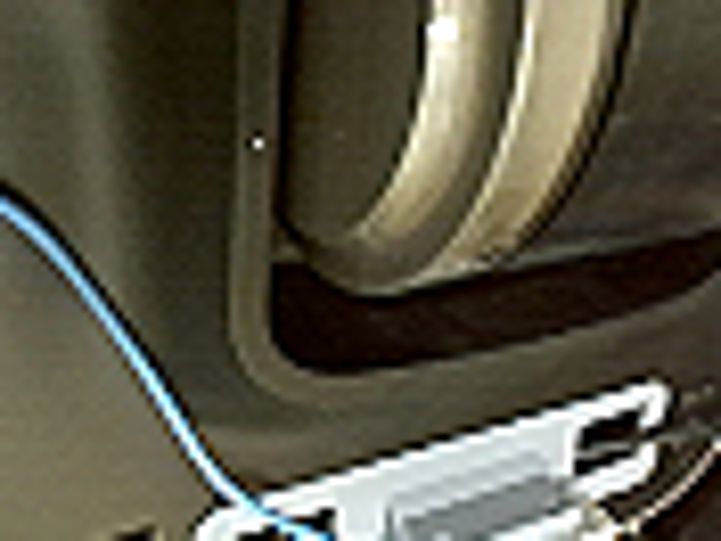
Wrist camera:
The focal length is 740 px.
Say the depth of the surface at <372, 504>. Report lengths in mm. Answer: 269 millimetres
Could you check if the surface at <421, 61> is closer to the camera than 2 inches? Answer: No
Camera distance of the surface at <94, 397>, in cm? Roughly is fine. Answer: 20 centimetres
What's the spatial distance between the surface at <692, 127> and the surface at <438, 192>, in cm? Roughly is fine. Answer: 5 centimetres
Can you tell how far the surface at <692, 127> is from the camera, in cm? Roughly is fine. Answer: 15 centimetres
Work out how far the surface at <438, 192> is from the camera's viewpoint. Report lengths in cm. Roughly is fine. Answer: 14 centimetres
